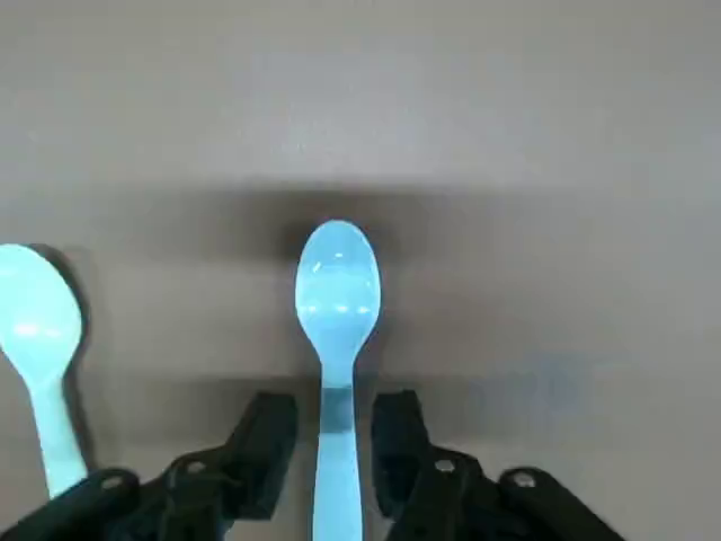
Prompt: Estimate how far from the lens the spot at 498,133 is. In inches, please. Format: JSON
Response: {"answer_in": 6.5}

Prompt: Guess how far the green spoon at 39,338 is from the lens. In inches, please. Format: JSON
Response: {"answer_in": 6.8}

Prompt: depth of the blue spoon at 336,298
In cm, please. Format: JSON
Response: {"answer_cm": 16.5}

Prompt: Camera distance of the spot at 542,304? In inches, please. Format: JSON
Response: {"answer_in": 7.0}

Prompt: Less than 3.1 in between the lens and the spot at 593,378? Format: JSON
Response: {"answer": false}

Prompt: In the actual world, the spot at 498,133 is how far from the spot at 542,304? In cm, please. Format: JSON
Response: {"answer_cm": 7.1}

